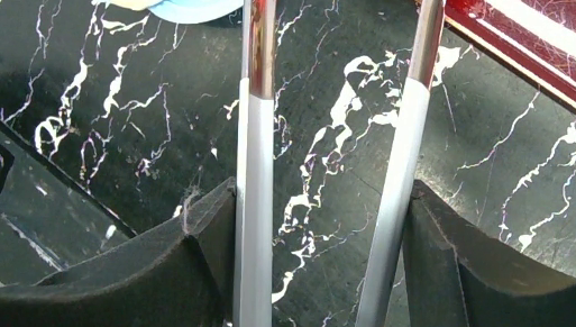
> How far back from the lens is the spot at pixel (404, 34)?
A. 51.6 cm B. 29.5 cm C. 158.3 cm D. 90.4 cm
B
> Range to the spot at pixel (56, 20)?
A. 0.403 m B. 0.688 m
A
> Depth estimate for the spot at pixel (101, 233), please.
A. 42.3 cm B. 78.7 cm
A
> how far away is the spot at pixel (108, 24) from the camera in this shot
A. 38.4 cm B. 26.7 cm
A
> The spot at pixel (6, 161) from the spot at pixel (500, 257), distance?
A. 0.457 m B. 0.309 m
A
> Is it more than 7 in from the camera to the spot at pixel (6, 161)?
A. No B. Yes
B
